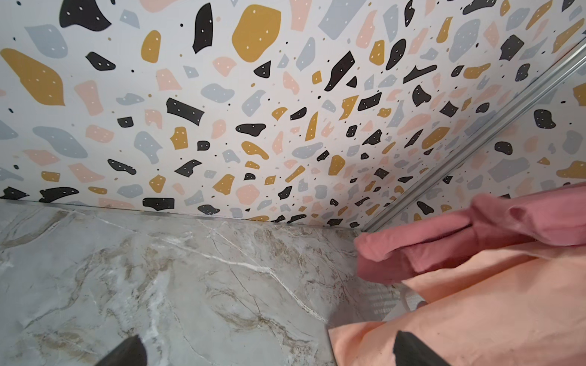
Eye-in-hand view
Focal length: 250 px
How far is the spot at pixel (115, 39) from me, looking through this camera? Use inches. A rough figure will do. 11
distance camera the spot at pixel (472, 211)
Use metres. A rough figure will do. 0.34
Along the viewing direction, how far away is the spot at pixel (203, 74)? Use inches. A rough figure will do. 13
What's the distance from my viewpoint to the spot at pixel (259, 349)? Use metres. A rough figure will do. 0.39
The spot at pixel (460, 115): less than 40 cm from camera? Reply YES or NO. NO.
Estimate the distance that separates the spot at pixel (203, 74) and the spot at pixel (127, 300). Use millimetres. 311
